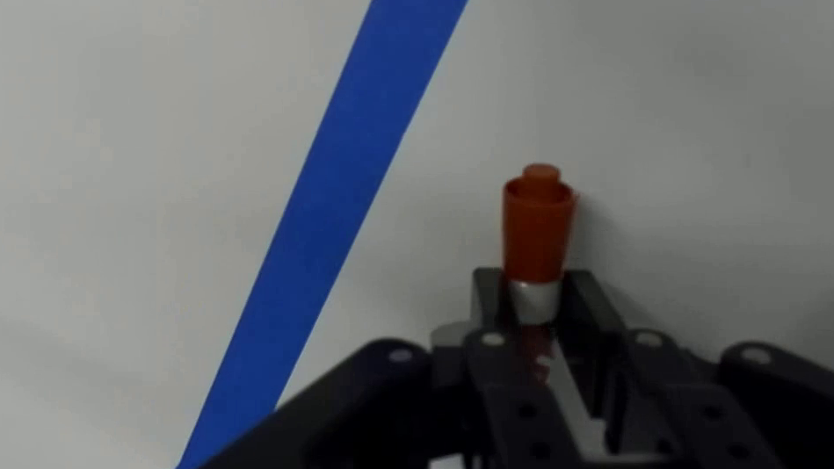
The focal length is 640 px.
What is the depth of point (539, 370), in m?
0.16
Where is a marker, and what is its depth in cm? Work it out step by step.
Position in the image: (538, 230)
Endpoints: (539, 164), (539, 326)
Size in the image = 326 - 164 = 162 px
Real size ≈ 4.0 cm
Distance from the camera = focal length · real size / size in the image = 640 · 4.0 / 162 = 15.8 cm
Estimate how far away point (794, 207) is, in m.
0.17
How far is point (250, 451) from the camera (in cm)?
9.5
